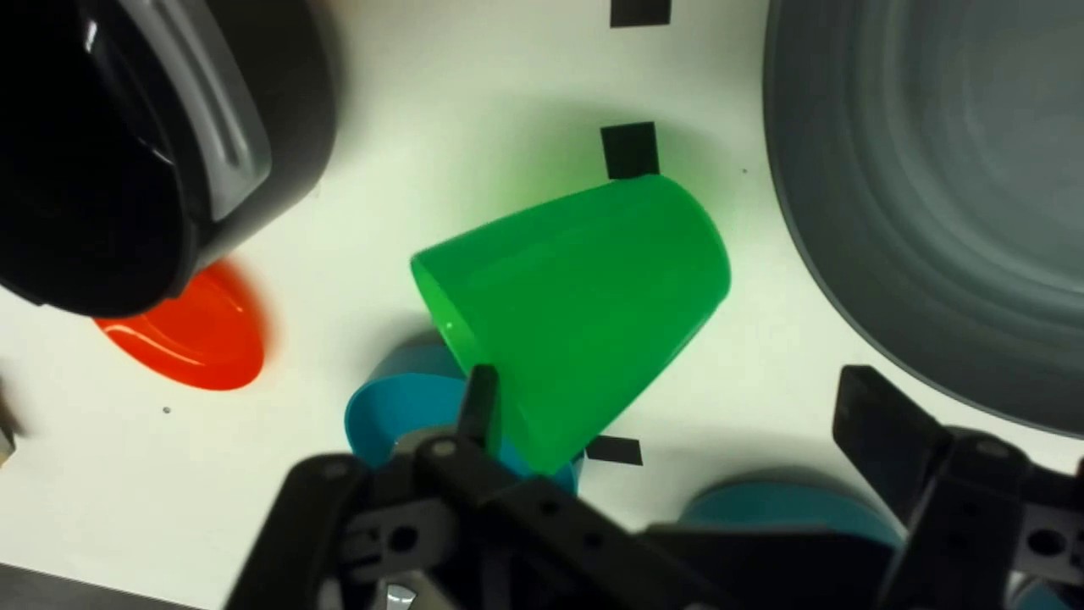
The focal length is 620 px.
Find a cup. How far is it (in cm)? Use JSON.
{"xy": [585, 297], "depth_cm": 16.3}
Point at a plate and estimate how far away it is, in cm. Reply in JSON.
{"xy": [974, 213], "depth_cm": 19.3}
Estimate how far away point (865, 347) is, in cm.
23.5
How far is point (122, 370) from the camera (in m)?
0.359
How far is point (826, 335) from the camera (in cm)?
23.6
